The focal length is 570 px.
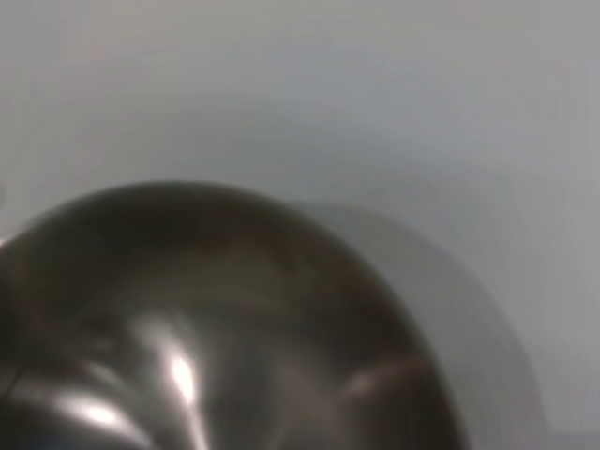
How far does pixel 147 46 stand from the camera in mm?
330

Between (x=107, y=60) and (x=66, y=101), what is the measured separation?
0.110ft

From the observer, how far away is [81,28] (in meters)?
0.34

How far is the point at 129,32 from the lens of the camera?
335mm

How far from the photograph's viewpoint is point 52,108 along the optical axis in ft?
1.09

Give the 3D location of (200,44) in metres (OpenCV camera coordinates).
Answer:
(-0.060, -0.103, 0.322)

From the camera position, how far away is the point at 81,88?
0.33 meters

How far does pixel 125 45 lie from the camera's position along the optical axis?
333mm

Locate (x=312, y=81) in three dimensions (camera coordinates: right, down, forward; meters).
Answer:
(0.003, -0.077, 0.300)

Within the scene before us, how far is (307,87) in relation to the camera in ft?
0.98

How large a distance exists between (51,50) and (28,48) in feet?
0.05

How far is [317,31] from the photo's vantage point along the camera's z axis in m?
0.31

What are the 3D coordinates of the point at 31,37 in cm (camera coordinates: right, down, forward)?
(-16.8, -11.5, 35.0)

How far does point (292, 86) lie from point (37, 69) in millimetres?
159

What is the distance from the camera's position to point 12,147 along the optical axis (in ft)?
1.08

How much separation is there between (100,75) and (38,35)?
0.06 m
